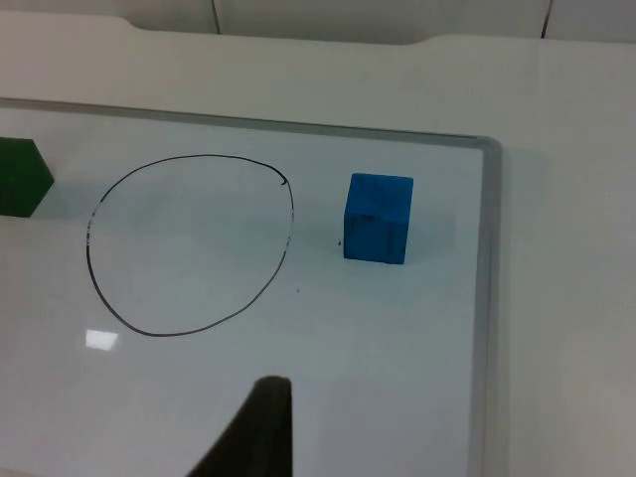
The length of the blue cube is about 68 millimetres.
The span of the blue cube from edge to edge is 48 millimetres.
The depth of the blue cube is 440 millimetres.
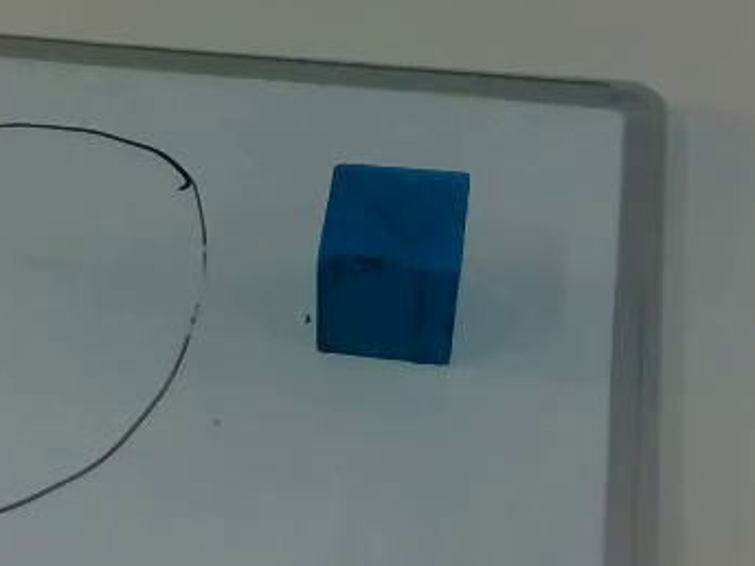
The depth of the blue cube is 441 millimetres.
